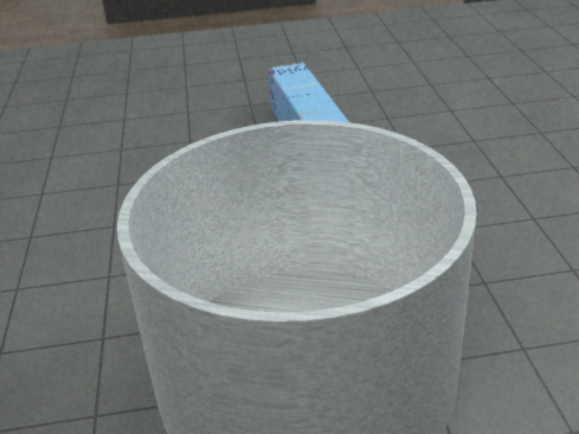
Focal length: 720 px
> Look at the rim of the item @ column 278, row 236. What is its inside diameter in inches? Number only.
4.6
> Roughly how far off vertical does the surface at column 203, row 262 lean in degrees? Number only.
0
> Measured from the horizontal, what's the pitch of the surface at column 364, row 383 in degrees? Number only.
90
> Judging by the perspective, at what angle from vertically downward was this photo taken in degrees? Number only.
56
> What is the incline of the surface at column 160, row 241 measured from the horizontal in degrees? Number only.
90
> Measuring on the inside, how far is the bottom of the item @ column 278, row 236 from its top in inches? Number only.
3.1
